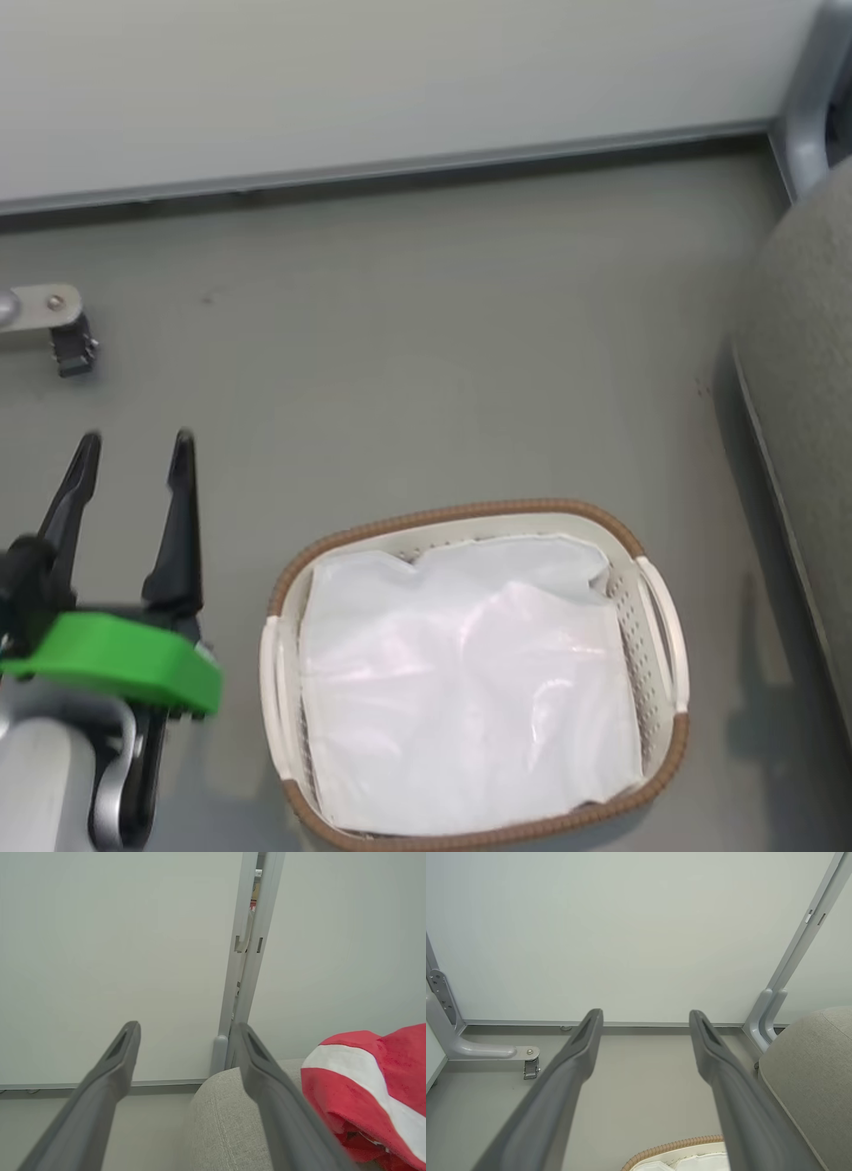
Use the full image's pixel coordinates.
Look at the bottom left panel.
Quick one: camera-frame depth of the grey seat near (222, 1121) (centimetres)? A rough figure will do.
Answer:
29 cm
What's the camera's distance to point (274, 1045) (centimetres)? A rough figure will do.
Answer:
67 cm
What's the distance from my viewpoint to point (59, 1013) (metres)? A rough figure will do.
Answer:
0.52 m
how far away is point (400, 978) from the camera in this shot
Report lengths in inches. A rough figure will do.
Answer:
26 in
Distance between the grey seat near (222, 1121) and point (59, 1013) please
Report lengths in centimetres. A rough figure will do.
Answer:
45 cm
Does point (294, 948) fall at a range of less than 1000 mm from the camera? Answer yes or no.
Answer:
yes
